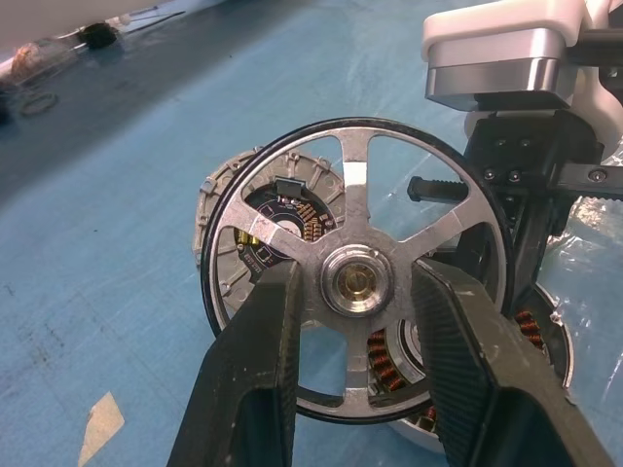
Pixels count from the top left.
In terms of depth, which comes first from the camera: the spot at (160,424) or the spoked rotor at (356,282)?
The spoked rotor at (356,282).
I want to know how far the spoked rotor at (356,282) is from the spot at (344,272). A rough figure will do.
4 millimeters.
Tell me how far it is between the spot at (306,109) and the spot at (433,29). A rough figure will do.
254 millimeters.
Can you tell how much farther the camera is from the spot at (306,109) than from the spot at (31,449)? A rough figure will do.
159 millimeters.
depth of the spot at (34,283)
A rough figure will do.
290 millimeters.
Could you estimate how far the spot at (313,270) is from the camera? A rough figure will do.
97 millimeters.
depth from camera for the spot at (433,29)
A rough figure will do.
121 millimeters.
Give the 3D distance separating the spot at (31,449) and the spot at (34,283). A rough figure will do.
131 millimeters.
